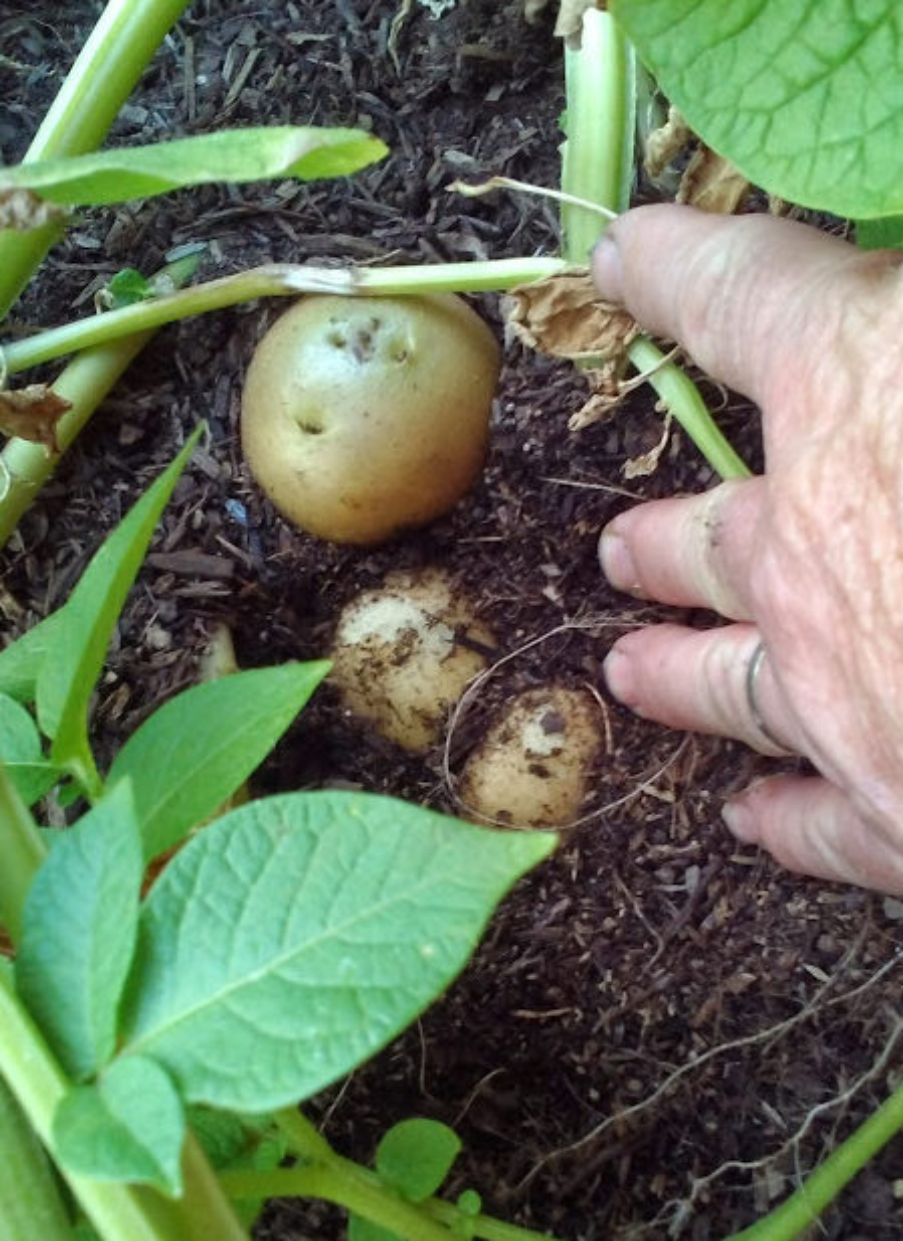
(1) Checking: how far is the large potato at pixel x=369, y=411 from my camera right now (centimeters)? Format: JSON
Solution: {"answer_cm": 48.0}
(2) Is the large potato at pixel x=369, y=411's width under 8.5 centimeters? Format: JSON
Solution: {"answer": true}
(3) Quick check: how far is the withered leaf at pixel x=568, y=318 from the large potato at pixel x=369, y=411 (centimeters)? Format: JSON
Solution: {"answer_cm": 5.1}
